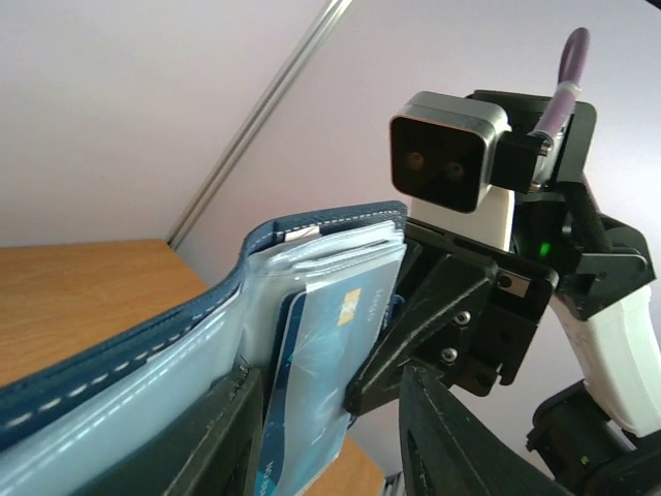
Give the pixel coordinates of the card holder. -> (156, 341)
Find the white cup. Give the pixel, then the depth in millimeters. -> This photo doesn't show any white cup.
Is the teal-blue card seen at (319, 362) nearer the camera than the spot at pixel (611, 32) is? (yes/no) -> yes
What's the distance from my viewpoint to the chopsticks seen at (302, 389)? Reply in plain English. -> I can't see the chopsticks here.
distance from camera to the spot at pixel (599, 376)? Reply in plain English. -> Relative to the camera, the spot at pixel (599, 376) sits at a depth of 333 millimeters.
